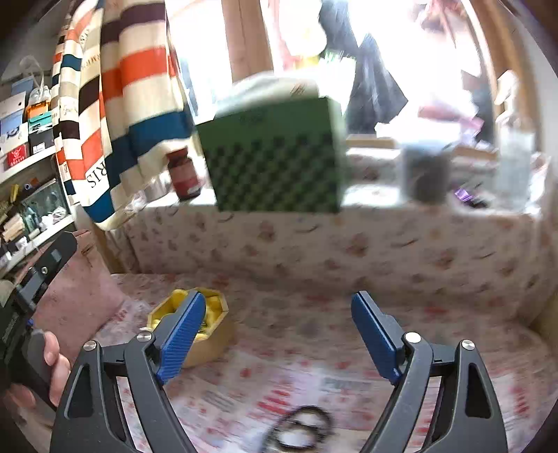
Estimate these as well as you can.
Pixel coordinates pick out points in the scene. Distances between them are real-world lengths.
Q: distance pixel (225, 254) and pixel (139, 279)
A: 0.266 metres
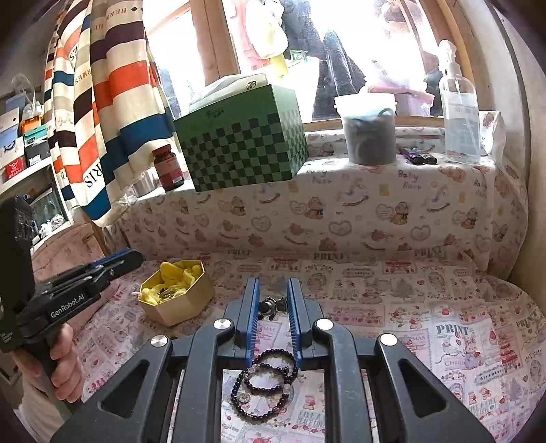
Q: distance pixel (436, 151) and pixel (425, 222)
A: 0.149 metres
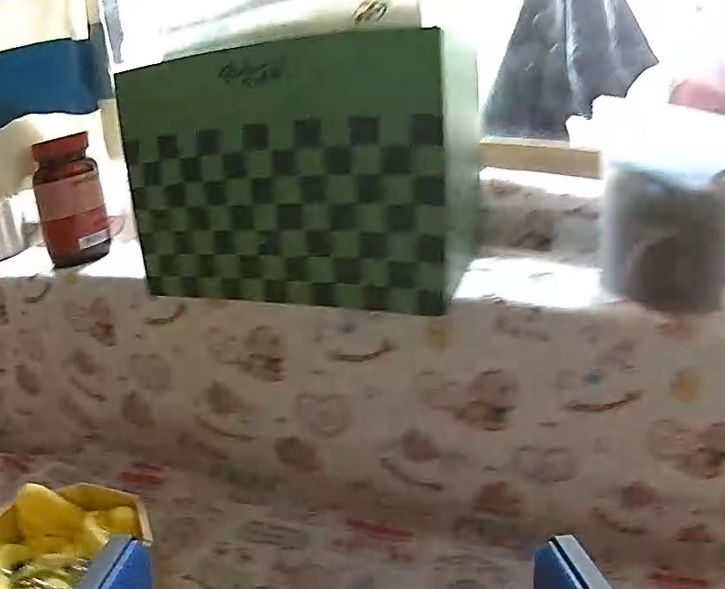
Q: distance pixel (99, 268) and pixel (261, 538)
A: 0.223 metres
